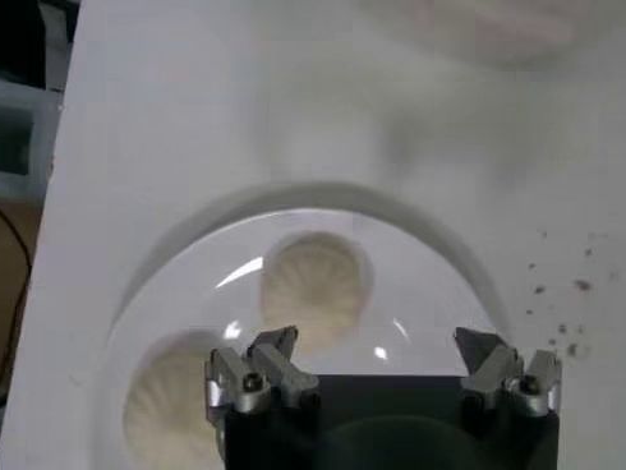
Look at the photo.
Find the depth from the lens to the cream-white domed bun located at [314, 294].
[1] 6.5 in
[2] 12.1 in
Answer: [2] 12.1 in
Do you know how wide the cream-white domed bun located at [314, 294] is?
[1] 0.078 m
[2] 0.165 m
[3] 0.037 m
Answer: [1] 0.078 m
